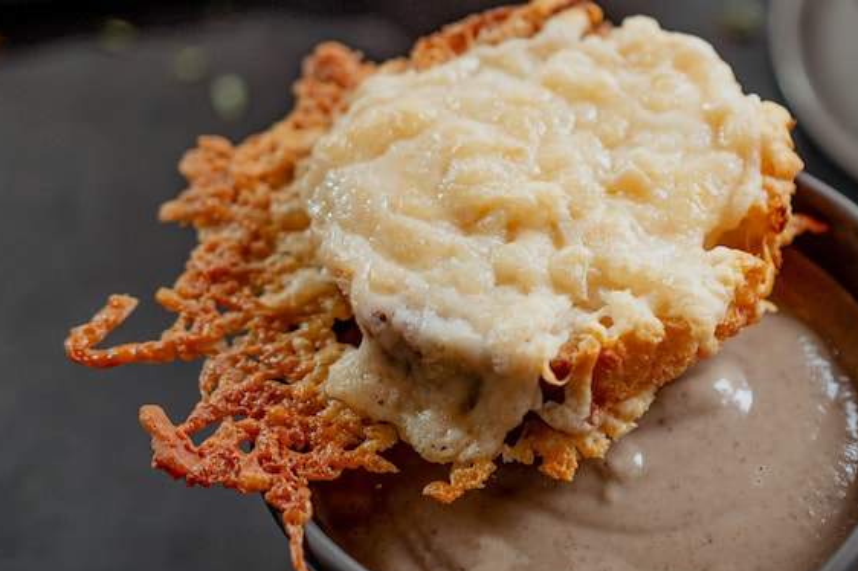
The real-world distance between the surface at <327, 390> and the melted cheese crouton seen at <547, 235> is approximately 42 millimetres.
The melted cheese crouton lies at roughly 255 millimetres from the camera.
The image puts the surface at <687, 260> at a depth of 252 millimetres.
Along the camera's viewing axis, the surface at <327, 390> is 257 millimetres out.
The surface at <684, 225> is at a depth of 255 millimetres.
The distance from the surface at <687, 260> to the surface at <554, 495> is 43 millimetres.
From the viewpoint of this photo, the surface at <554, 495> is 260 millimetres away.
